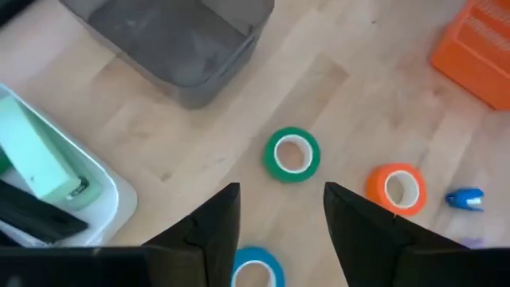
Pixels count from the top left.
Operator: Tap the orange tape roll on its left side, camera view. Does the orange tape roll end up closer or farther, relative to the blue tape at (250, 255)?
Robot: farther
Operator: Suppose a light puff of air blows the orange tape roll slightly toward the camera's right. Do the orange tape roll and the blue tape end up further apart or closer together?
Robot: further apart
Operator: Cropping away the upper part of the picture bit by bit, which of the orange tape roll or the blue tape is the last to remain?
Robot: the blue tape
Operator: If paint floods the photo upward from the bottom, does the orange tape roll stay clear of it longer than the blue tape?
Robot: yes
